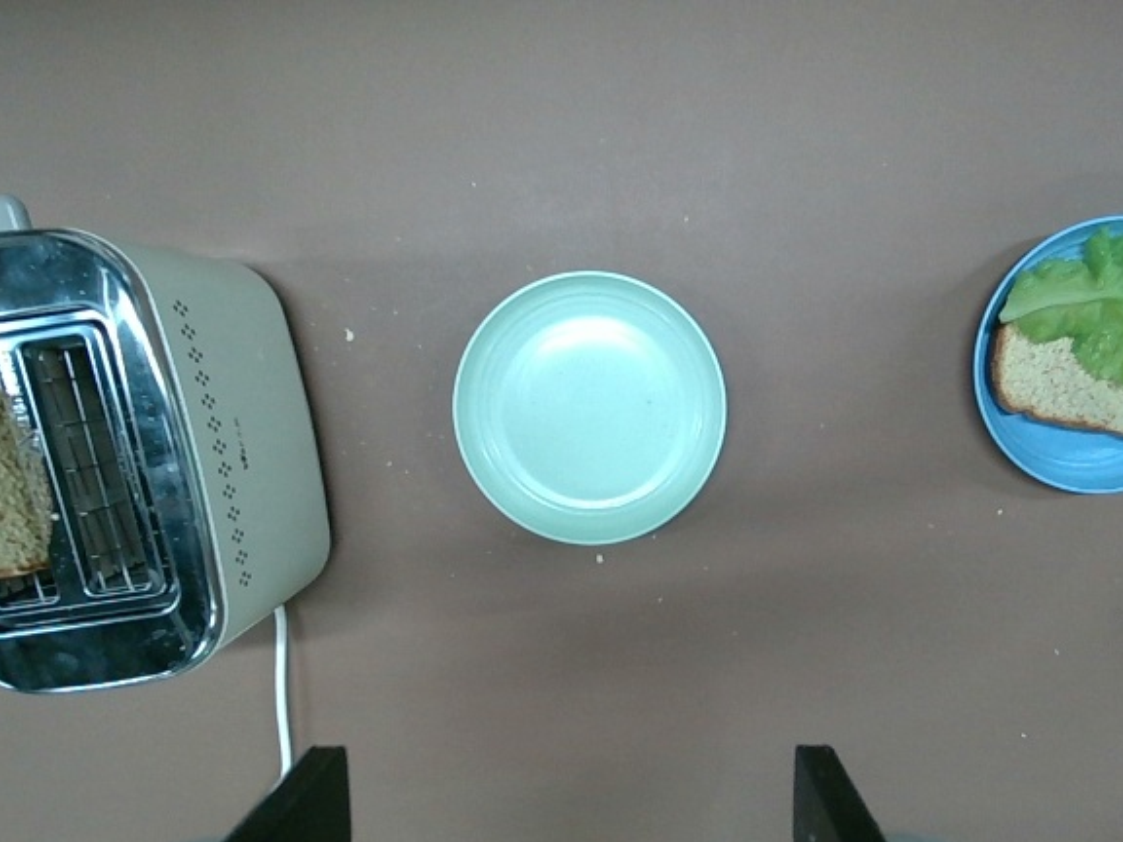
The blue plate located at 587,404 is roughly 198 millimetres across.
The 3D distance between the toaster located at 145,369 and the slice located at 1042,384 comes to 574 millimetres.
Taking depth into account, the lettuce located at 1098,301 and the blue plate located at 587,404 are 366 millimetres apart.
From the camera's viewpoint, the farther of the blue plate located at 587,404 and the toaster is the blue plate.
